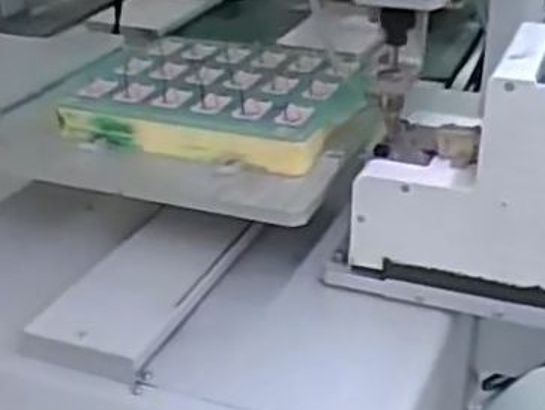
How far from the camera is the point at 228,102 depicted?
0.655 metres

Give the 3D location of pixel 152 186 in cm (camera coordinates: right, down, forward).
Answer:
(-8.2, -1.2, 61.6)

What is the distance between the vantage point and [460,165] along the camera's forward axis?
0.591 metres

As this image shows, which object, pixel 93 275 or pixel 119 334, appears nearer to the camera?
pixel 119 334

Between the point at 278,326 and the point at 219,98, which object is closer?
the point at 278,326

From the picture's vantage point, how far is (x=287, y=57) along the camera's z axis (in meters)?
0.730

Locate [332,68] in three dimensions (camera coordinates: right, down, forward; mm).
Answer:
(47, -106, 708)

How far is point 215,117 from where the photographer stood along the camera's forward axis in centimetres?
63.6

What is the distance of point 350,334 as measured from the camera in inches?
23.09

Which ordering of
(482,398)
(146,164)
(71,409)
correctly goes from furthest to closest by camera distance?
(482,398) → (146,164) → (71,409)

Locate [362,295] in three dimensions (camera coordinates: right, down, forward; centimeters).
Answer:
(6.1, 6.1, 61.0)

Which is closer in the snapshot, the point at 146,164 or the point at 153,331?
the point at 153,331

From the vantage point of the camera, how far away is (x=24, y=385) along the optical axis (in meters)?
0.538

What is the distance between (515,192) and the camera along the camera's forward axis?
536 mm

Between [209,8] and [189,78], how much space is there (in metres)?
0.803

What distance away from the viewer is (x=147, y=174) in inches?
25.10

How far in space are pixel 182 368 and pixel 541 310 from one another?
0.735 ft

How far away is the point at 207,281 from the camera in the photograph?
59.3 cm

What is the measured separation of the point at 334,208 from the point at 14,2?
0.981 m

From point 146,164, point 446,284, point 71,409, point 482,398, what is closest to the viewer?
point 71,409

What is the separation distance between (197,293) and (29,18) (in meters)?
1.026

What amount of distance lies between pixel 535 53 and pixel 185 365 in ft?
0.921

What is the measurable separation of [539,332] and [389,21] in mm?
221
